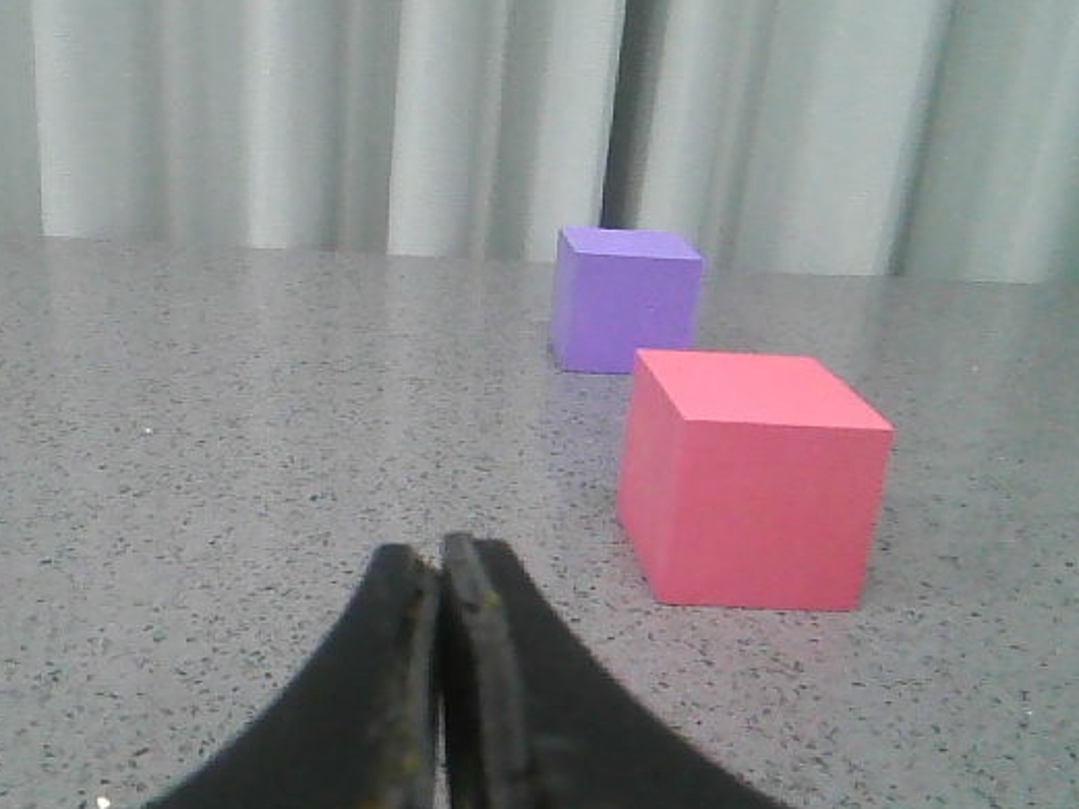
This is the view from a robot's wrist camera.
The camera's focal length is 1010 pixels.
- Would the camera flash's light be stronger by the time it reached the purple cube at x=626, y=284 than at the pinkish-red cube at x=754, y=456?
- no
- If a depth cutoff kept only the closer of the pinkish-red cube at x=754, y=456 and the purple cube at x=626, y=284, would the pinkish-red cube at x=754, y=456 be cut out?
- no
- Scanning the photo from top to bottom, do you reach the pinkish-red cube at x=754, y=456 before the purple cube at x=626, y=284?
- no
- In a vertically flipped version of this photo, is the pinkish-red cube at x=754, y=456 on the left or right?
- right
